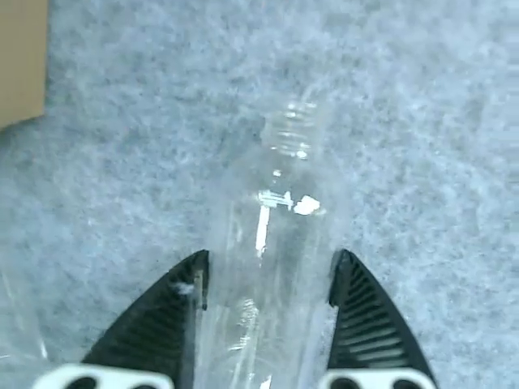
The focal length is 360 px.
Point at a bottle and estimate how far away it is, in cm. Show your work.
Pixel: (271, 255)
Edge pixels: (211, 240), (331, 254)
Size in pixels = √((331 - 211)² + (254 - 240)²) = 121 px
Actual size ≈ 4.5 cm
Depth = focal length · actual size / size in pixels = 360 · 4.5 / 121 = 13.4 cm
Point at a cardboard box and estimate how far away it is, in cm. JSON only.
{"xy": [22, 16], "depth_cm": 9.8}
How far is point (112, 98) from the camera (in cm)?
11.9
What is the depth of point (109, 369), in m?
0.075
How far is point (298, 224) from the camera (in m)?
0.128
